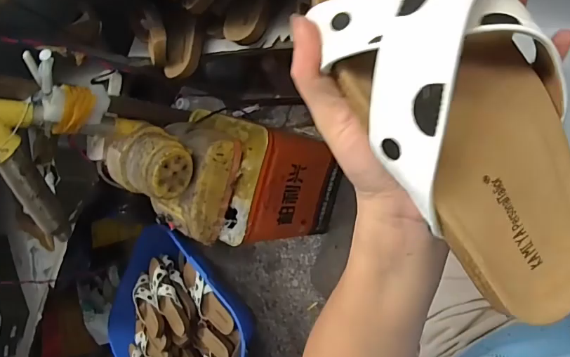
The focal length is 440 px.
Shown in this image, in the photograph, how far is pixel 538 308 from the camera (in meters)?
0.182

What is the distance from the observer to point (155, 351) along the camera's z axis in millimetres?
1270

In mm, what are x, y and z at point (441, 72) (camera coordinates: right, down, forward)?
(60, -43, 161)

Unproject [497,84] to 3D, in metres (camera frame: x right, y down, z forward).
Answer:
(0.101, -0.049, 0.192)

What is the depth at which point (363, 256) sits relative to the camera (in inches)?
9.78

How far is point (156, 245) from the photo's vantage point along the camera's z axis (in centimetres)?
132.5

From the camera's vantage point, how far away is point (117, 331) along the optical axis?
142.7 cm

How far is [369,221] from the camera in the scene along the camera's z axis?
237mm

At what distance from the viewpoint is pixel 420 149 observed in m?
0.176

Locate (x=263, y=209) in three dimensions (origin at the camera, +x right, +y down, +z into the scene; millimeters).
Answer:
(-44, 60, 875)

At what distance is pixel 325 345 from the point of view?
31.0 cm

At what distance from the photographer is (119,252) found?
148.8cm
